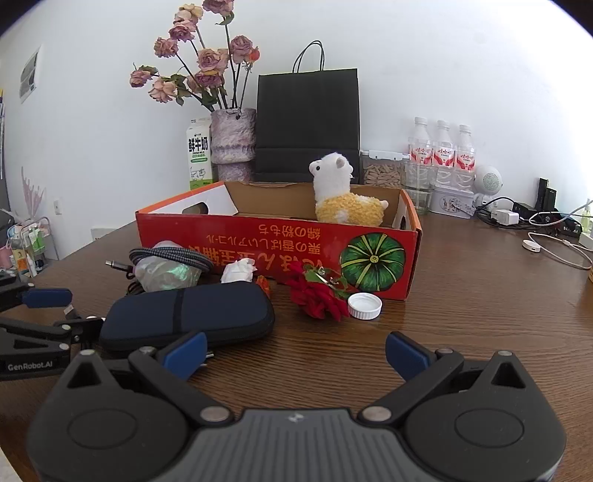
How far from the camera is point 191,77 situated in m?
0.60

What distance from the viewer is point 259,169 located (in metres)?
0.66

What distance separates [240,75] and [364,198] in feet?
1.78

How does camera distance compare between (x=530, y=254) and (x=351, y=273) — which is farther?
(x=530, y=254)

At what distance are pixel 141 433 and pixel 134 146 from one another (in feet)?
3.66

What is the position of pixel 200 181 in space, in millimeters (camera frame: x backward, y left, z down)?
(-735, 278, -251)

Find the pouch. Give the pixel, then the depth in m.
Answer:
(185, 315), 0.188 m

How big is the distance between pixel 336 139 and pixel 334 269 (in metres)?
0.45

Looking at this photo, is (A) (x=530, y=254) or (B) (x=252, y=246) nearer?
(B) (x=252, y=246)

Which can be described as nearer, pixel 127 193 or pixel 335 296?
pixel 335 296

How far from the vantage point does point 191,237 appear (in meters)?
0.29

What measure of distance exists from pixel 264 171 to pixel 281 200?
0.723 ft

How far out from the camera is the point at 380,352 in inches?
7.64

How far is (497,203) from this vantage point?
59.2cm

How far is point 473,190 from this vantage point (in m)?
0.59

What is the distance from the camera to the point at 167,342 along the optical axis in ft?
0.57

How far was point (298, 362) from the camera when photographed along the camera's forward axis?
0.19 metres

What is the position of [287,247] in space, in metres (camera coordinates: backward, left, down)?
(-0.260, 0.009, -0.019)
